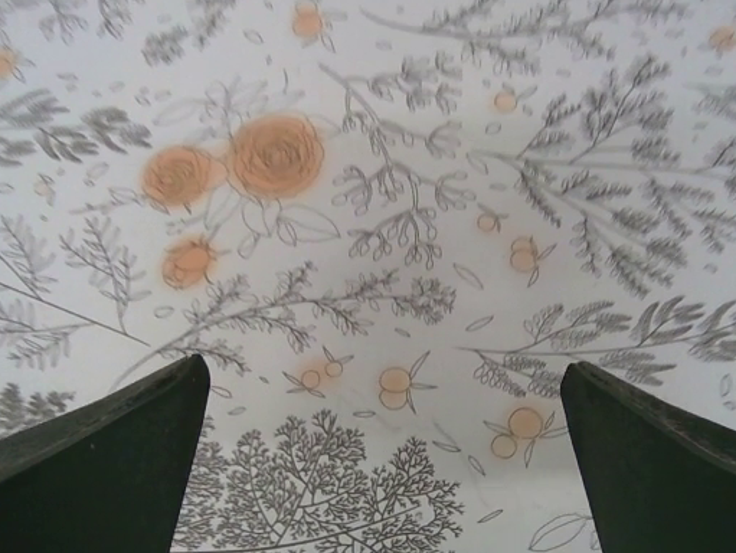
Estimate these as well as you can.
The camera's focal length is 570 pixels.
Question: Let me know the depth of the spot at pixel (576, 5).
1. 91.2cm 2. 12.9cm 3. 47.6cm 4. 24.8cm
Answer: 4

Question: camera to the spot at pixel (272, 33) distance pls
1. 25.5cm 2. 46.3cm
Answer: 1

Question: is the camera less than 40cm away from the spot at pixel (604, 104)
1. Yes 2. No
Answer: 1

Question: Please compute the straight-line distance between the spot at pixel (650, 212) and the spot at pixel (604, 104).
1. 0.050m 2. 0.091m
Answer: 1

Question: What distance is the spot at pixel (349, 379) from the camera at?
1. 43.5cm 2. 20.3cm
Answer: 2

